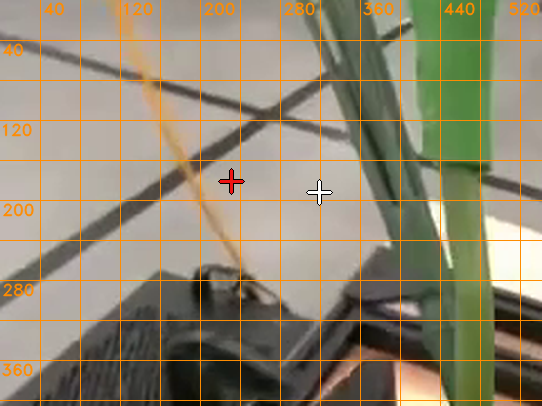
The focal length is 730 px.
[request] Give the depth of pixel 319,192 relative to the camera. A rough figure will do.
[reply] It's roughly 2.3 m from the lens.
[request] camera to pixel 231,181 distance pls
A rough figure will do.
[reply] About 2.3 m.
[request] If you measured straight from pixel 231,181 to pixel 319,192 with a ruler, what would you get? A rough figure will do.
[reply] Roughly 0.3 m.
